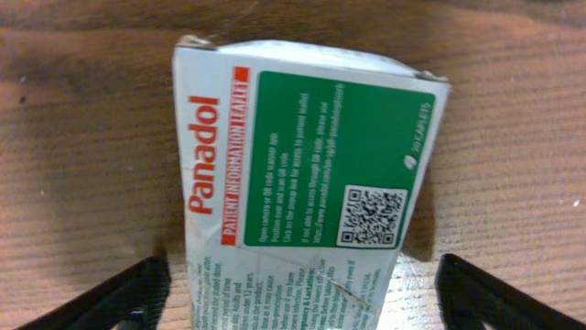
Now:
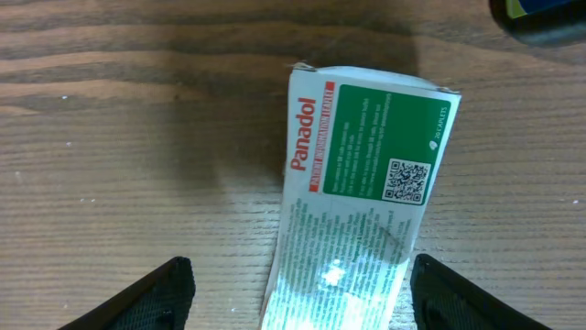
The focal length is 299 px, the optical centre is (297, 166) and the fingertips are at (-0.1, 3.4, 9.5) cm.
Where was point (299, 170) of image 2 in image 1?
[203, 213]
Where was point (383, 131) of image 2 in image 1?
[333, 144]
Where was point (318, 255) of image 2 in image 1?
out of view
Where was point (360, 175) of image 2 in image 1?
[301, 214]
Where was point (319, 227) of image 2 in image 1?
[243, 296]
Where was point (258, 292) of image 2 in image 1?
out of view
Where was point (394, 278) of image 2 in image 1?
out of view
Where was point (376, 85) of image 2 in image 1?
[319, 71]
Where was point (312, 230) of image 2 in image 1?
[234, 300]
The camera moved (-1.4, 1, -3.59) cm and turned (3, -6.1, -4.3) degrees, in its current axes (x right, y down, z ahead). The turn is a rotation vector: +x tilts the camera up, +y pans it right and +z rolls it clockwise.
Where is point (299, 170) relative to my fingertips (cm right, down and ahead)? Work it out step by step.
Match in image 1: (203, 213)
Lens distortion: small
With the camera's turn undone = (203, 213) rotated by (-3, 6.1, 4.3) degrees = (233, 222)
Parallax in x = 233 - 299 = -66 px
Pixels from centre = 233 - 297 = -64 px
Depth = (focal length * move right - pixels from centre * move ahead) / parallax = (299 * (-1.4) - (-64) * (-3.59)) / (-66) = (-418.6 - 229.76) / (-66) = -648.36 / (-66) = 9.8 cm
Right of the camera = (x - centre x) * depth / focal length = (299 - 297) * 9.8 / 299 = 0.1 cm
Down from the camera = (y - centre y) * depth / focal length = (170 - 166) * 9.8 / 299 = 0.1 cm
Offset = (right, down, depth) - fingertips = (0.1, 0.1, 9.8) - (-0.1, 3.4, 9.5) = (0.2, -3.3, 0.3) cm
Is that point where the fingertips would close? no
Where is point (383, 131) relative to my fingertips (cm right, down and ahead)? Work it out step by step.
Match in image 1: (333, 144)
Lens distortion: small
With the camera's turn undone = (333, 144) rotated by (-3, 6.1, 4.3) degrees = (367, 163)
Parallax in y = 163 - 131 = 32 px
Pixels from centre = 163 - 166 = -3 px
Depth = (focal length * move down - pixels from centre * move ahead) / parallax = (299 * 1 - (-3) * (-3.59)) / 32 = (299 - 10.77) / 32 = 288.23 / 32 = 9.0 cm
Right of the camera = (x - centre x) * depth / focal length = (383 - 297) * 9.0 / 299 = 2.6 cm
Down from the camera = (y - centre y) * depth / focal length = (131 - 166) * 9.0 / 299 = -1.1 cm
Offset = (right, down, depth) - fingertips = (2.6, -1.1, 9.0) - (-0.1, 3.4, 9.5) = (2.7, -4.5, -0.5) cm
Is that point where the fingertips would close? no
